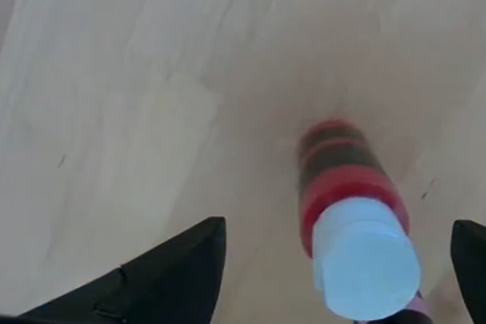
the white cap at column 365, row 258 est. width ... 2.6cm.
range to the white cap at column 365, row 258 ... 10.2cm.
